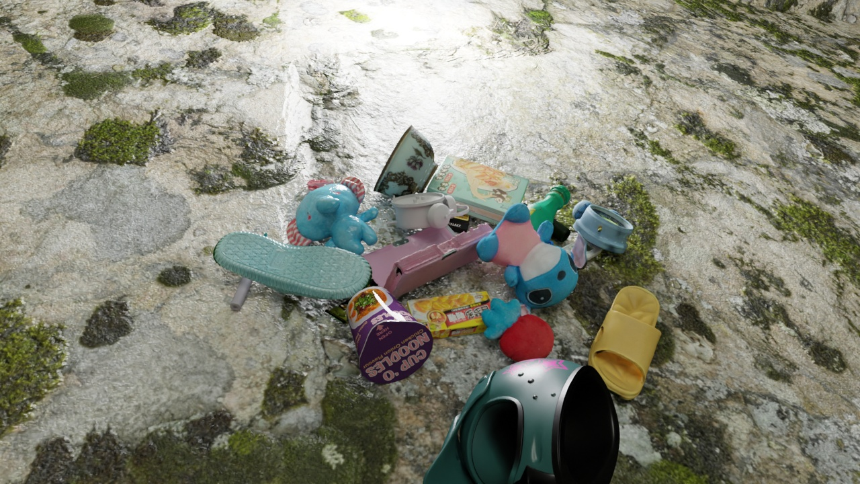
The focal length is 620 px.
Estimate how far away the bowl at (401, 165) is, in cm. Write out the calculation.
Edge pixels: (418, 131), (384, 194)
Physical size parallel to the image plane ≈ 15.1 cm
Size in pixels = √((418 - 384)² + (194 - 131)²) = 72 px
Distance from the camera = focal length · physical size / size in pixels = 620 · 15.1 / 72 = 130.0 cm
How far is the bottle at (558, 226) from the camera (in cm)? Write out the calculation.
Edge pixels: (531, 208), (567, 239)
Physical size parallel to the image plane ≈ 10.1 cm
Size in pixels = √((567 - 531)² + (239 - 208)²) = 48 px
Distance from the camera = focal length · physical size / size in pixels = 620 · 10.1 / 48 = 130.5 cm
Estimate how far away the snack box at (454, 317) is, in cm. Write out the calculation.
Edge pixels: (408, 310), (490, 300)
Physical size parallel to the image plane ≈ 14.5 cm
Size in pixels = √((490 - 408)² + (310 - 300)²) = 83 px
Distance from the camera = focal length · physical size / size in pixels = 620 · 14.5 / 83 = 108.3 cm
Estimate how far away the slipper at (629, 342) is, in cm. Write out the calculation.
Edge pixels: (646, 289), (610, 391)
Physical size parallel to the image plane ≈ 18.9 cm
Size in pixels = √((646 - 610)² + (391 - 289)²) = 108 px
Distance from the camera = focal length · physical size / size in pixels = 620 · 18.9 / 108 = 108.5 cm
